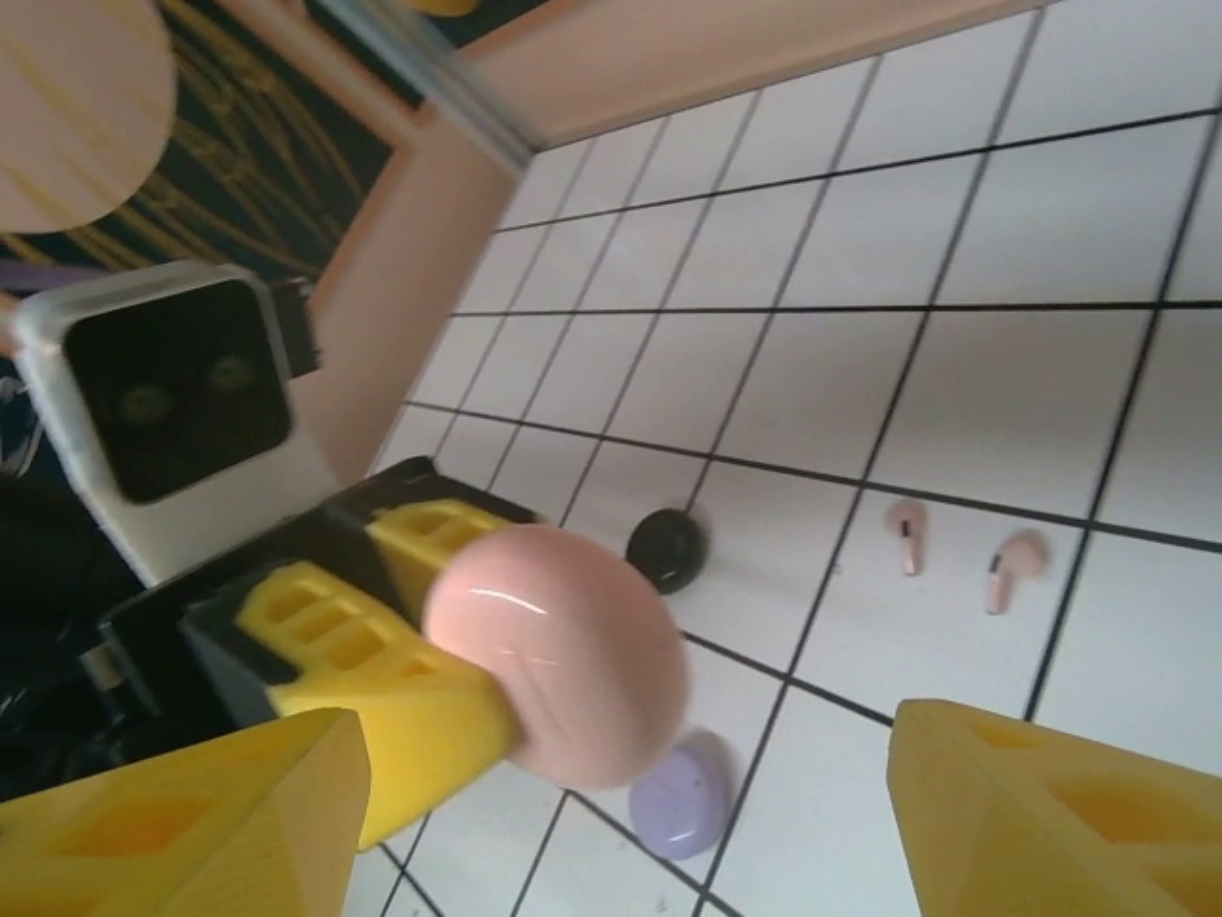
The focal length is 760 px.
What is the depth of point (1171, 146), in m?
0.336
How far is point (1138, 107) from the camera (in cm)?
35.5
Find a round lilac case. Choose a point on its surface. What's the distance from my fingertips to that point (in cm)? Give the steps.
Where the fingertips would meet: at (627, 744), depth ~ 9.3 cm
Round lilac case: at (680, 801), depth ~ 33.8 cm
Ahead = object depth - fingertip depth = 33.8 - 9.3 = 24.5 cm
Right of the fingertips ~ 3.0 cm
Down from the fingertips ~ 11.6 cm
Straight-line distance = sqrt(ahead**2 + right**2 + down**2) = sqrt(24.5**2 + 3.0**2 + 11.6**2) = 27.3 cm
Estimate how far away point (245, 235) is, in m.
0.696
